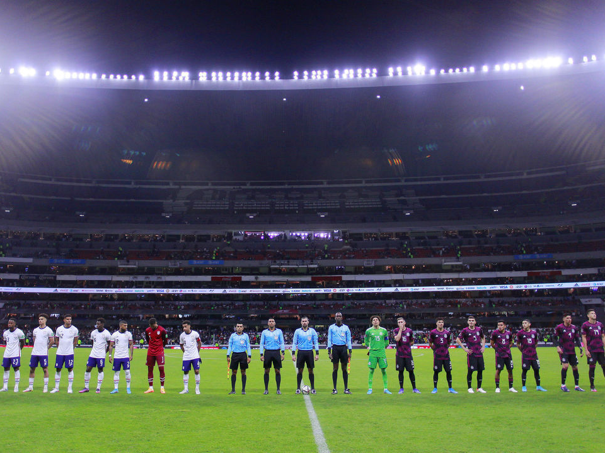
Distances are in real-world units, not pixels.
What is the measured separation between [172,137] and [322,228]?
24.7m

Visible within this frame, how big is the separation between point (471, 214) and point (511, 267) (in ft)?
35.1

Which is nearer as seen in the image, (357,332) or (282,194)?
(357,332)

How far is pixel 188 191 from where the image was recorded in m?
68.4

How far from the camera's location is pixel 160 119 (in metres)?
50.1

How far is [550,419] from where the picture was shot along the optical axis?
9.58 metres

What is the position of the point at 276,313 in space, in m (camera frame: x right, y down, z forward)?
(-3.26, 10.64, 56.69)

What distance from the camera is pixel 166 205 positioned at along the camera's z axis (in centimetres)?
6793

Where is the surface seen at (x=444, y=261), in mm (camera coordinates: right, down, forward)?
(18476, 4554, 61223)

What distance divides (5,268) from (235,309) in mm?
29657

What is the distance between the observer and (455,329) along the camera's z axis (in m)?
54.5

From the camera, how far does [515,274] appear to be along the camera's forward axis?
5933 cm

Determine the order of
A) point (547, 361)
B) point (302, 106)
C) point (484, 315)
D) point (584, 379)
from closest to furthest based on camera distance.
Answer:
point (584, 379) → point (547, 361) → point (302, 106) → point (484, 315)

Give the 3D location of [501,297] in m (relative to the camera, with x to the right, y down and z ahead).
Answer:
(25.05, 9.03, 59.63)

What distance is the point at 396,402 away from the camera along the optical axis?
11.8 metres

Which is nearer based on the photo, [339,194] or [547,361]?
[547,361]

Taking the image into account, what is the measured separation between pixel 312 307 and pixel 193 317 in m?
14.8

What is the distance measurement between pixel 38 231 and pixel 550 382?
209 ft

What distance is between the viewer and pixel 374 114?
50165 mm

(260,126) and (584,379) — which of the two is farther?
(260,126)

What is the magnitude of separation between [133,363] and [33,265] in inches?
1561

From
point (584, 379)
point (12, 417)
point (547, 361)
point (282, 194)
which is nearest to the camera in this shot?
point (12, 417)

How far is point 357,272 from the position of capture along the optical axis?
62225mm
